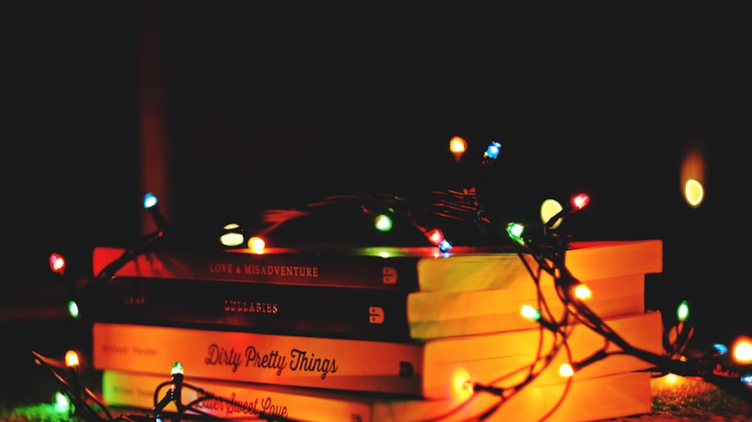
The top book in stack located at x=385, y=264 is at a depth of 0.472m.
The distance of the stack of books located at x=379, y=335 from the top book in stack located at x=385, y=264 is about 0.029m.
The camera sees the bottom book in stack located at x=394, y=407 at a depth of 0.470m.
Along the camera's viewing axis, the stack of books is 0.476m out.
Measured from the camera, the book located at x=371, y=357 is 0.475m away.
